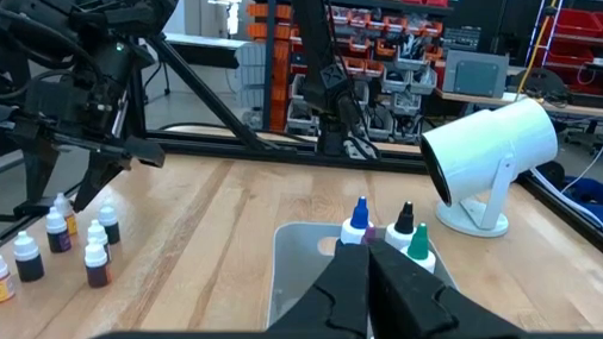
Give the depth of pixel (x=230, y=184) relative to the camera. In cm, please.
60.6 cm
Depth of pixel (x=511, y=80) from the viewer, in cm?
245.4 cm
What's the distance to pixel (x=223, y=76) from the camera position, in cm?
361.9 cm
From where this photo was taken, how far away is pixel (x=421, y=289), in cm?
7.1 cm
